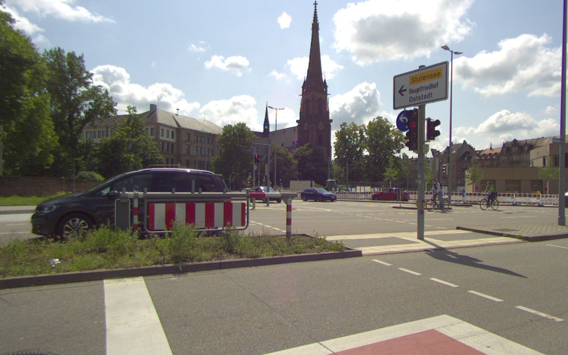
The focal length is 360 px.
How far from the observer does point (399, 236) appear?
31.4 ft

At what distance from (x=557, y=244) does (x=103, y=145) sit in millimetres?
63504

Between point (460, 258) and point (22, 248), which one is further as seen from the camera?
point (460, 258)

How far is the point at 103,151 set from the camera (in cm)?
5895

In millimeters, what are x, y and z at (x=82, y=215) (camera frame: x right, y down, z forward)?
(-4366, 789, 8083)

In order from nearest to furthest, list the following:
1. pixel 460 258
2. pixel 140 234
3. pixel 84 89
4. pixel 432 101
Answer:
pixel 460 258, pixel 140 234, pixel 432 101, pixel 84 89

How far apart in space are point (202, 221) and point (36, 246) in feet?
9.41

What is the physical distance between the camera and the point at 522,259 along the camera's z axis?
711 centimetres

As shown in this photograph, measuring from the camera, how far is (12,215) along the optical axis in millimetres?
13810

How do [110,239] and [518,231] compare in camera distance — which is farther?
[518,231]

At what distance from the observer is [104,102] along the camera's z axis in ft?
200

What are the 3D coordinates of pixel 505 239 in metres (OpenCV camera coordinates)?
(6.08, 1.62, 9.74)

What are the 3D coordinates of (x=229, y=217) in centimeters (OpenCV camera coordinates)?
(-119, 85, 797)

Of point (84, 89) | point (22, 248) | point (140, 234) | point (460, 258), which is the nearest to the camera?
point (22, 248)

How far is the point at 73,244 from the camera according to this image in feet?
21.3

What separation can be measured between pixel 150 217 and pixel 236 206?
5.87 ft

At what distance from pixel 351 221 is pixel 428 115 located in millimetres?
4776

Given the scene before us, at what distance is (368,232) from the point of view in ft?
32.9

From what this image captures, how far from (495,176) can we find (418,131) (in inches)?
1844

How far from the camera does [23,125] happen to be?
36.9 m

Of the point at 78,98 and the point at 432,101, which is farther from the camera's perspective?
the point at 78,98

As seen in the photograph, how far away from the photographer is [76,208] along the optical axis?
7988 mm

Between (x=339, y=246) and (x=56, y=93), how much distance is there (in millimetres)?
62219
